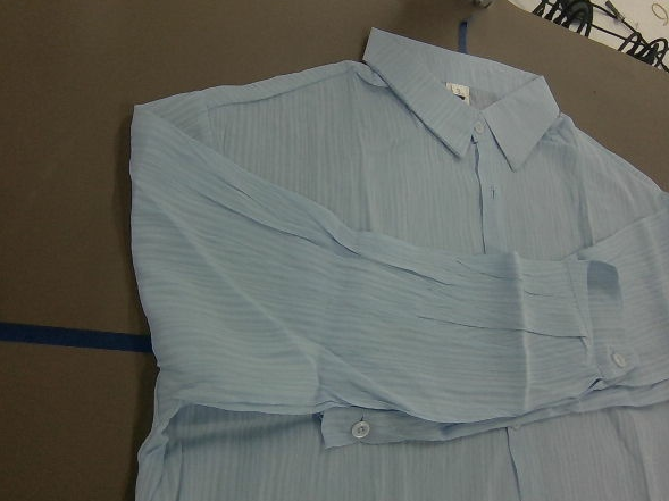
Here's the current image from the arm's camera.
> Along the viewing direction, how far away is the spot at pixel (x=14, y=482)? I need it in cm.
Close to 26.1 centimetres.
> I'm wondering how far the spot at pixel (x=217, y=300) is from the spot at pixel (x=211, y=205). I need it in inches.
About 2.6 inches apart.
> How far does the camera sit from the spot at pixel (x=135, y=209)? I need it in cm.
The depth is 33.0 centimetres.
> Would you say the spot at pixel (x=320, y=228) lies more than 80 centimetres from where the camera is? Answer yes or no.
no
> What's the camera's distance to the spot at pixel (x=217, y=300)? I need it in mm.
Close to 332 millimetres.
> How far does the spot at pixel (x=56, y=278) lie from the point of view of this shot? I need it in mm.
It's about 300 millimetres away.
